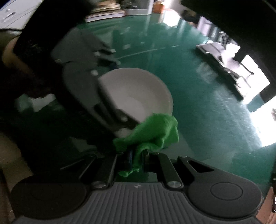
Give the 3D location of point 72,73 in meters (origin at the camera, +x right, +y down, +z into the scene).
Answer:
(-0.058, -0.039, 0.099)

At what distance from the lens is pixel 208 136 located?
0.221 meters

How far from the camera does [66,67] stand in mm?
94

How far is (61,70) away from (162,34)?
37.9 cm

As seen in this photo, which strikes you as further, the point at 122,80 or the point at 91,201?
the point at 122,80

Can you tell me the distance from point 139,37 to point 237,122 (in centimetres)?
35.6

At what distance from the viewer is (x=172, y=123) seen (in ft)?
0.448

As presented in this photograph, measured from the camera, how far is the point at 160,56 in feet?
0.971

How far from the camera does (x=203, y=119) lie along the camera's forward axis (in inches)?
9.24

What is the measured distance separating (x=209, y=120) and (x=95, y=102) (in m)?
0.224

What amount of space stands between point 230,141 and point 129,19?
50.9cm

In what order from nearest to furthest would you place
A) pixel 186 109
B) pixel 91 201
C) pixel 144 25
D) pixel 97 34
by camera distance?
1. pixel 91 201
2. pixel 186 109
3. pixel 97 34
4. pixel 144 25

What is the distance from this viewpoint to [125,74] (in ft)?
0.547

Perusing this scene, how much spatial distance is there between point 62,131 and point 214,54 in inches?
18.83

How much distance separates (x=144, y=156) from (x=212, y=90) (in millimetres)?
266

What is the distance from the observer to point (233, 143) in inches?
8.74

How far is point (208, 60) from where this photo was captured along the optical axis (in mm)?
327

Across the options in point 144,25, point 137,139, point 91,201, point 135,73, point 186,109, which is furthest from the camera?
point 144,25

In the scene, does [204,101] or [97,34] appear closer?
[204,101]

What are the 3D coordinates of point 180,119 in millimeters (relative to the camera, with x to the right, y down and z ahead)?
(79, 3, 228)

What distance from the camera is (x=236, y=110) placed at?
10.26 inches

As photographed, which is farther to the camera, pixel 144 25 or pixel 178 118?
pixel 144 25

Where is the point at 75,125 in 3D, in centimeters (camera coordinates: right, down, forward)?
(-10.6, 1.3, 20.1)
